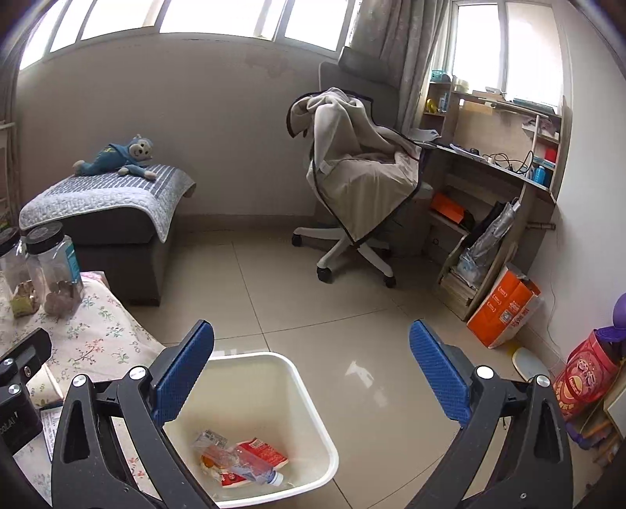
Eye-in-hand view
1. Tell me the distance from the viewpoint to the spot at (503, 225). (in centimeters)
I'd say 72.4 cm.
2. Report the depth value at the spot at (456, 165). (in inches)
47.9 in, roughly.
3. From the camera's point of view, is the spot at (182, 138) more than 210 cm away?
No
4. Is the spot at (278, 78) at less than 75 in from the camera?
Yes
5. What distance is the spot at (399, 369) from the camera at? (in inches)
Around 27.0 in.
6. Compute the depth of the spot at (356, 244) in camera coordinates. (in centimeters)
Roughly 83.6 cm.
